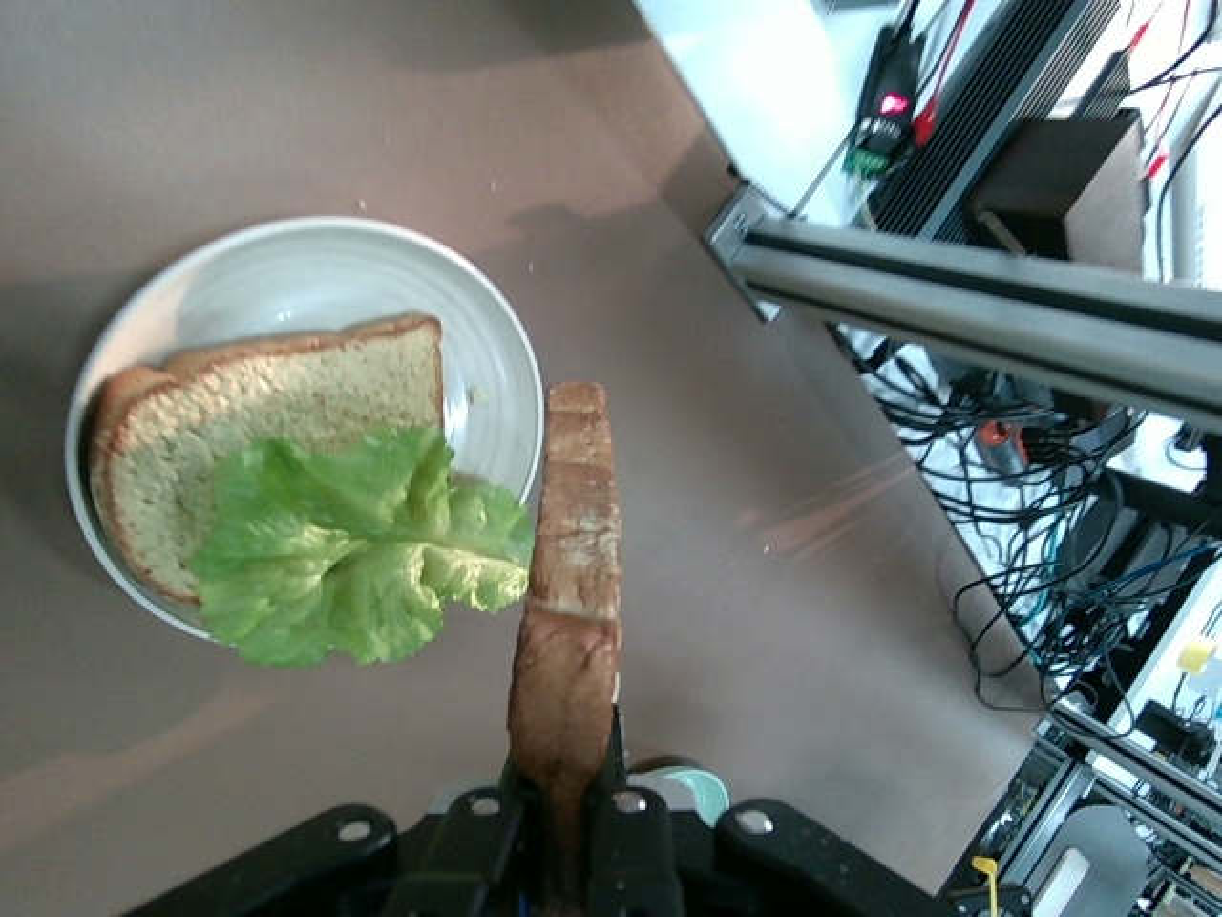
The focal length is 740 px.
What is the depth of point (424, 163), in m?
0.327
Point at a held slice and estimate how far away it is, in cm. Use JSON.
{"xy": [569, 612], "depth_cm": 14.0}
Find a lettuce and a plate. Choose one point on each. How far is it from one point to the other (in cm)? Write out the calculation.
Lettuce: pixel (354, 554), depth ≈ 33.5 cm
Plate: pixel (289, 249), depth ≈ 29.4 cm
Gap across the image ≈ 12.7 cm
Depth gap = 33.5 - 29.4 = 4.1 cm
Total distance = sqrt(gap across the image^2 + depth gap^2) = sqrt(12.7^2 + 4.1^2) = 13.3 cm
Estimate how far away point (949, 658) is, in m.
0.929
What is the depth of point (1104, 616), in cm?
115.5
